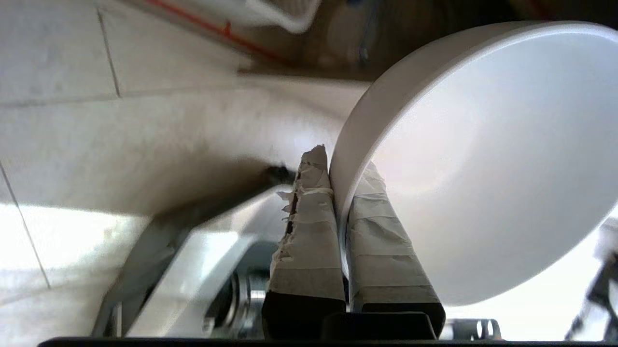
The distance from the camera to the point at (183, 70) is 23.5 in.
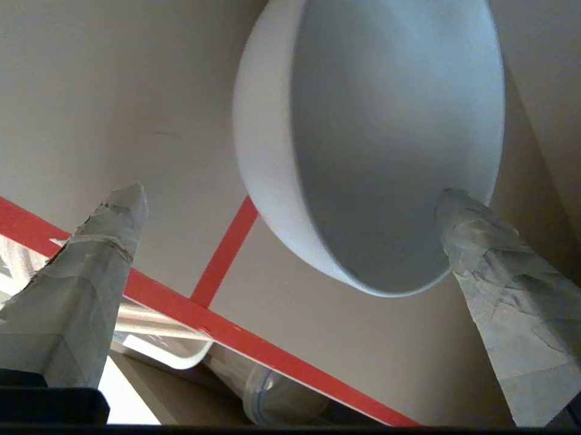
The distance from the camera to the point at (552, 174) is 14.8 in.
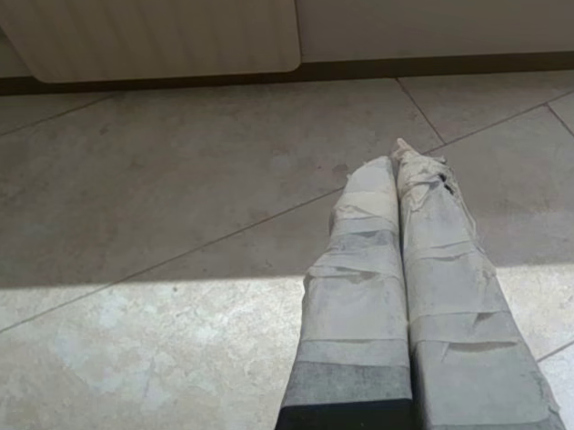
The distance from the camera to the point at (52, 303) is 31.3 in.
